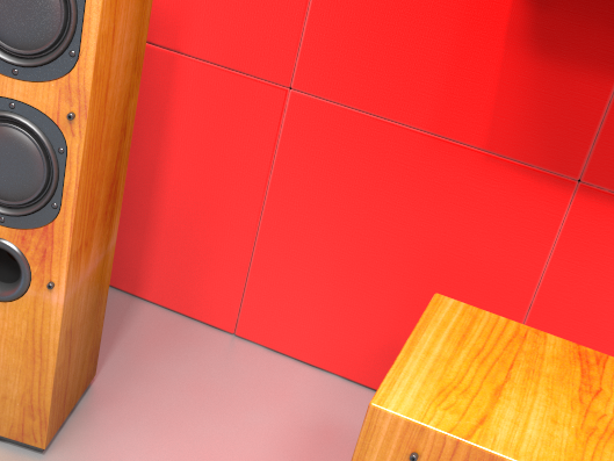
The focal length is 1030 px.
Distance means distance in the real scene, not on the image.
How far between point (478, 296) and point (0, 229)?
83cm

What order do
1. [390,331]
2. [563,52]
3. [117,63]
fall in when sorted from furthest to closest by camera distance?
[390,331] > [563,52] > [117,63]

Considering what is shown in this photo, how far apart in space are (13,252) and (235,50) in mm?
589

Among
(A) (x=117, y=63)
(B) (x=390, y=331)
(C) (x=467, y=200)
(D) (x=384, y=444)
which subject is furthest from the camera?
(B) (x=390, y=331)

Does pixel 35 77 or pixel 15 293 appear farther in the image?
pixel 15 293

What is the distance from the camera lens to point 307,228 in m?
1.86

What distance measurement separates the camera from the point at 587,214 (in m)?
1.69

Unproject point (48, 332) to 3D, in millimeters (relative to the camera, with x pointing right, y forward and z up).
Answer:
(-370, 1445, -145)

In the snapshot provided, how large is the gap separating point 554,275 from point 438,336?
41 cm

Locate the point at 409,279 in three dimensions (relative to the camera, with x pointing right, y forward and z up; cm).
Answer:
(18, 182, -9)

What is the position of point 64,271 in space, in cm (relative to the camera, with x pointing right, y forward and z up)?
(-33, 140, -6)

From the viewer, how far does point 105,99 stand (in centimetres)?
137

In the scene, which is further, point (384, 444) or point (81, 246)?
point (81, 246)

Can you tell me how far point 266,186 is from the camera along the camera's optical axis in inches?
73.1

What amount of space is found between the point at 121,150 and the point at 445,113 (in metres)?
0.54

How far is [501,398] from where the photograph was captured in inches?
50.9

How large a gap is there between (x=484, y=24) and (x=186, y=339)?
0.78 meters

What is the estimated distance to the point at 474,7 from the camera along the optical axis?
5.38 feet

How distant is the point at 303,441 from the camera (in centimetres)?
173

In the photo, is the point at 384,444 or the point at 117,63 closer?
the point at 384,444

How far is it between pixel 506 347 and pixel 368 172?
48cm

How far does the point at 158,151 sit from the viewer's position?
1907mm

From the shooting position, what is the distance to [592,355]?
145cm
